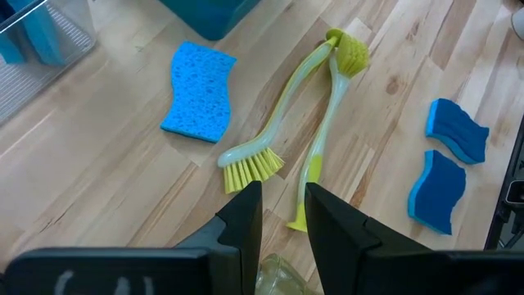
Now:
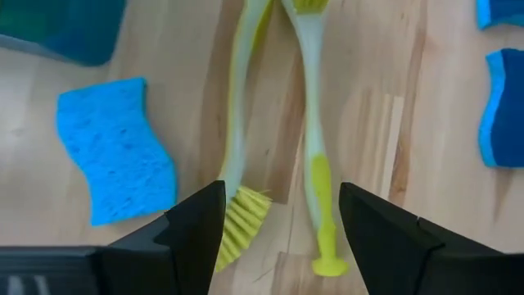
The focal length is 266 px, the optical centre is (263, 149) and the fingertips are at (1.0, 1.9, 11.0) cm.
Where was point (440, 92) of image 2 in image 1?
[395, 158]
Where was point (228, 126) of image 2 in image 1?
[273, 113]
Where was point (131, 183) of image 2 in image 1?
[201, 112]
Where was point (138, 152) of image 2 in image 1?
[214, 97]
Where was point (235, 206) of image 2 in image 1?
[260, 156]
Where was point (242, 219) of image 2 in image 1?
[262, 165]
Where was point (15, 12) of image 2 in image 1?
out of view
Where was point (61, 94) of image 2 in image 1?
[185, 41]
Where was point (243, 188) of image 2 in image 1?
[270, 149]
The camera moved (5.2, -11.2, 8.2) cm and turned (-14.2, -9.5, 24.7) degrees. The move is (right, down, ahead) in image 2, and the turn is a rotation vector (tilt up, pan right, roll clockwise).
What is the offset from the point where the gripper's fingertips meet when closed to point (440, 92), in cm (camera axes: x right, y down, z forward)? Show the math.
Same point in image 1: (395, 158)
Lens distortion: small
With the camera's turn undone = (395, 158) rotated by (14.2, 9.5, -24.7) degrees = (438, 14)
Parallax in y = 14 − 92 = -78 px
Pixels from centre = 14 − 149 = -135 px
Depth = (focal length × move down − pixels from centre × move ahead) ÷ parallax = (266 × (-11.2) − (-135) × 8.2) ÷ (-78) = (-2979.2 − (-1107)) ÷ (-78) = -1872.2 ÷ (-78) = 24.0 cm
Right of the camera ≈ 16.1 cm
Down from the camera ≈ -5.3 cm
Offset = (right, down, depth) − fingertips = (16.1, -5.3, 24.0) − (1.0, 1.9, 11.0) = (15.1, -7.2, 13.0) cm
Between the fingers? no
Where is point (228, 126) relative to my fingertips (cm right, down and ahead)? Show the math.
Same point in image 1: (273, 113)
Lens distortion: small
With the camera's turn undone = (273, 113) rotated by (14.2, 9.5, -24.7) degrees = (286, 32)
Parallax in y = 32 − 126 = -94 px
Pixels from centre = 32 − 149 = -117 px
Depth = (focal length × move down − pixels from centre × move ahead) ÷ parallax = (266 × (-11.2) − (-117) × 8.2) ÷ (-94) = (-2979.2 − (-959.4)) ÷ (-94) = -2019.8 ÷ (-94) = 21.5 cm
Right of the camera = (x − centre x) × depth ÷ focal length = (228 − 263) × 21.5 ÷ 266 = -2.8 cm
Down from the camera = (y − centre y) × depth ÷ focal length = (126 − 149) × 21.5 ÷ 266 = -1.9 cm
Offset = (right, down, depth) − fingertips = (-2.8, -1.9, 21.5) − (1.0, 1.9, 11.0) = (-3.8, -3.8, 10.5) cm
Between the fingers? no
